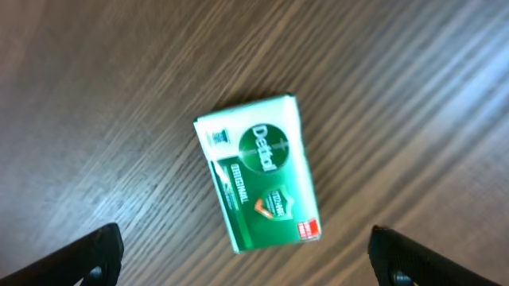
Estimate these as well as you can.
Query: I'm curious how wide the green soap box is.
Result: Roughly 5 centimetres
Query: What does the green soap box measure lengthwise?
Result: Roughly 9 centimetres
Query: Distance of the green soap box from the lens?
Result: Roughly 15 centimetres
